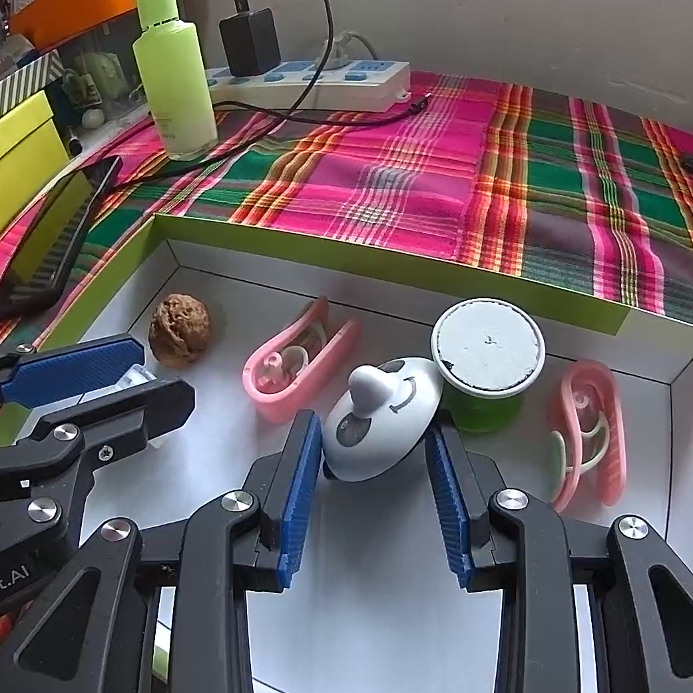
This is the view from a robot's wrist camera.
Estimate the distance from the camera to the white lid seen at column 488, row 346. Answer in inches. No need to be exact. Spell it out. Four inches
What's the depth to the white face toy in inches? No need to be exact. Spell it out. Four inches
